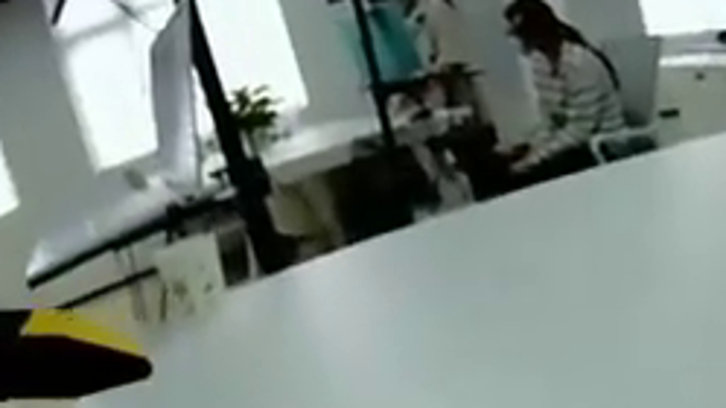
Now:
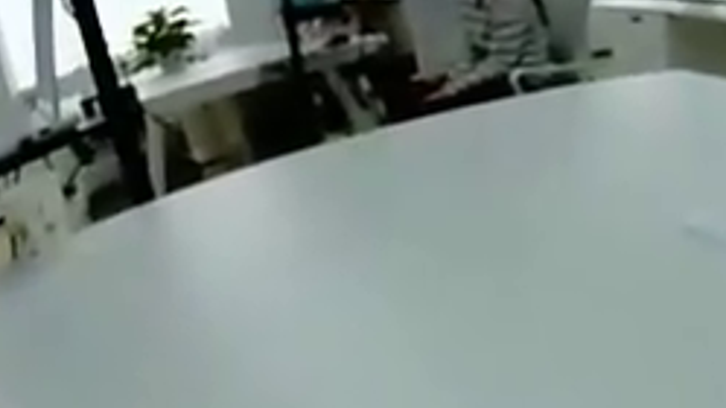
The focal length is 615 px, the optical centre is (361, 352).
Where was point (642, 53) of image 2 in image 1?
[709, 110]
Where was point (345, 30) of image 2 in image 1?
[426, 105]
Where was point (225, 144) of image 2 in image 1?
[317, 221]
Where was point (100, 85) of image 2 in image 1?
[228, 156]
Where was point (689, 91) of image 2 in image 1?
out of view
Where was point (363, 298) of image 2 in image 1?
[531, 340]
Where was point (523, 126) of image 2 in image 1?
[614, 191]
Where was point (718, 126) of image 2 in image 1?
out of view
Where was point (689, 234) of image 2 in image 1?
out of view
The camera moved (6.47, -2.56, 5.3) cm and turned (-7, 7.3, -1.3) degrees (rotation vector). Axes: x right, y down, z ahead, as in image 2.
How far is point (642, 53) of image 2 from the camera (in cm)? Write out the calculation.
Match in image 1: (709, 110)
Lens distortion: too large to triangulate
Estimated depth ≈ 260.0 cm
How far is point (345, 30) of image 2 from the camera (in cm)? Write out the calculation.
Match in image 1: (426, 105)
Lens distortion: too large to triangulate
Estimated depth ≈ 206.2 cm
